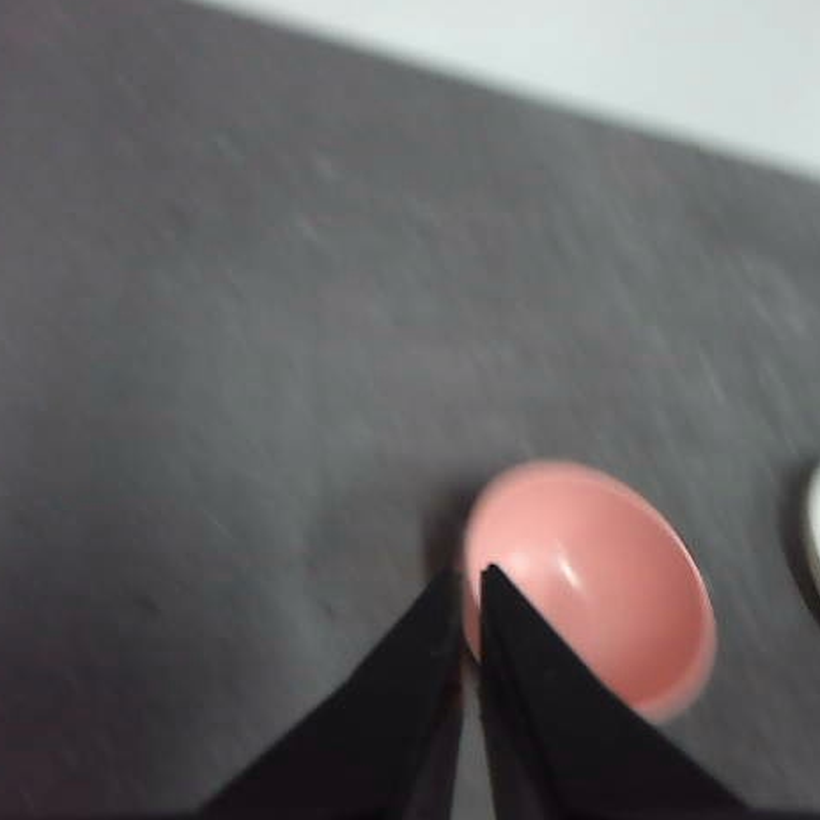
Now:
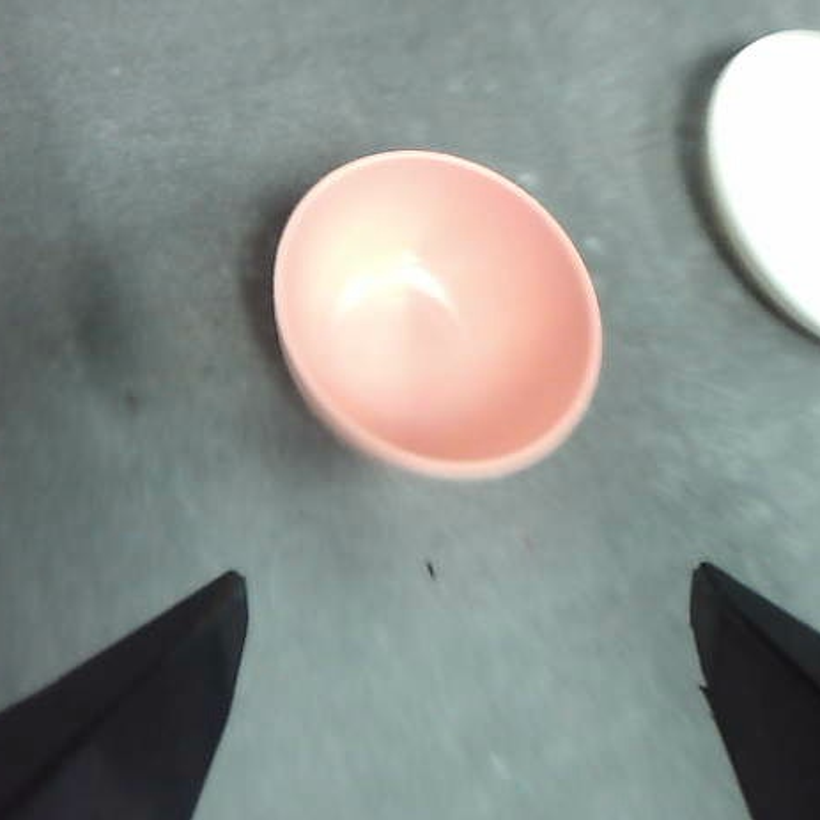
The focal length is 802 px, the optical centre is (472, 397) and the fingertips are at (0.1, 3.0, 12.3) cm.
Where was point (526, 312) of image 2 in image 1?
[651, 612]
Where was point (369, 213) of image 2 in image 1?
[535, 507]
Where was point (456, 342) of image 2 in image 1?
[588, 626]
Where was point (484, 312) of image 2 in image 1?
[615, 607]
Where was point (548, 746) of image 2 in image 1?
out of view
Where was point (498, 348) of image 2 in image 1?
[623, 636]
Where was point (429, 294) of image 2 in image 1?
[571, 584]
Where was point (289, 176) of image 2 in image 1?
[469, 476]
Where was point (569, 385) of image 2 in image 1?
[683, 668]
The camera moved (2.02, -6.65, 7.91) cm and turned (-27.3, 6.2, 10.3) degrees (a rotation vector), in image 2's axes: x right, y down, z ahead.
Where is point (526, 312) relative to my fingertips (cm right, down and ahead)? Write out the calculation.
In image 1: (651, 612)
Lens distortion: small
With the camera's turn undone = (651, 612) rotated by (27.3, -6.2, -10.3) degrees = (560, 196)
Shift in y = 196 - 312 = -116 px
Pixels from centre = 196 - 397 = -201 px
Depth = (focal length × move down - pixels from centre × move ahead) / shift = (802 × (-6.65) - (-201) × 7.91) / (-116) = (-5333.3 - (-1589.91)) / (-116) = -3743.39 / (-116) = 32.3 cm
Right of the camera = (x - centre x) × depth / focal length = (526 - 472) × 32.3 / 802 = 2.2 cm
Down from the camera = (y - centre y) × depth / focal length = (312 - 397) × 32.3 / 802 = -3.4 cm
Offset = (right, down, depth) - fingertips = (2.2, -3.4, 32.3) - (0.1, 3.0, 12.3) = (2.1, -6.4, 20.0) cm
Is that point where the fingertips would close? no
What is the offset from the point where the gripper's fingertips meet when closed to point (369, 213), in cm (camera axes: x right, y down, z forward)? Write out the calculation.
In image 1: (535, 507)
Lens distortion: small
With the camera's turn undone = (535, 507) rotated by (27.3, -6.2, -10.3) degrees = (431, 109)
Shift in y = 109 - 213 = -104 px
Pixels from centre = 109 - 397 = -288 px
Depth = (focal length × move down - pixels from centre × move ahead) / shift = (802 × (-6.65) - (-288) × 7.91) / (-104) = (-5333.3 - (-2278.08)) / (-104) = -3055.22 / (-104) = 29.4 cm
Right of the camera = (x - centre x) × depth / focal length = (369 - 472) × 29.4 / 802 = -3.8 cm
Down from the camera = (y - centre y) × depth / focal length = (213 - 397) × 29.4 / 802 = -6.7 cm
Offset = (right, down, depth) - fingertips = (-3.8, -6.7, 29.4) - (0.1, 3.0, 12.3) = (-3.9, -9.7, 17.1) cm
Is that point where the fingertips would close? no
